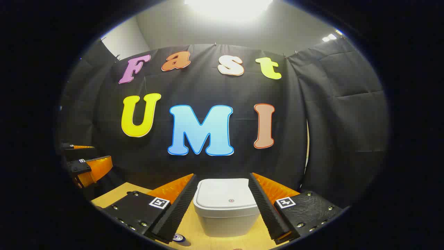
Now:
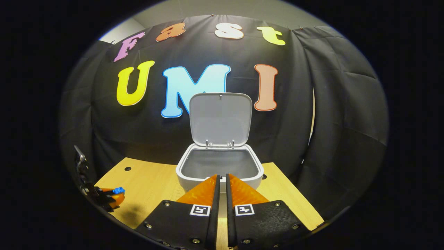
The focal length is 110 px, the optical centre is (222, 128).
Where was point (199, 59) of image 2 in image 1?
[204, 98]
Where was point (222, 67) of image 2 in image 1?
[225, 108]
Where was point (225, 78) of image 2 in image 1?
[228, 121]
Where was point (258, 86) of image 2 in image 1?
[258, 126]
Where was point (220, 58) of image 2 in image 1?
[223, 97]
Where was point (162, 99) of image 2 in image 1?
[168, 136]
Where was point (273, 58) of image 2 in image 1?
[271, 94]
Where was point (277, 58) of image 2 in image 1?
[274, 93]
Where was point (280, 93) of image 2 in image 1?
[277, 129]
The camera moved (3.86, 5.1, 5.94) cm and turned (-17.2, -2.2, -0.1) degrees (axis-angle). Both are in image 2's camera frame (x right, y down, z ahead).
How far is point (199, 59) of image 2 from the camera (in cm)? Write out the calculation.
Same point in image 1: (204, 98)
Lens distortion: too large to triangulate
Estimated depth ≈ 44.9 cm
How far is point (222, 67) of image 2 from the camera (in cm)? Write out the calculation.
Same point in image 1: (225, 108)
Lens distortion: too large to triangulate
Estimated depth ≈ 46.7 cm
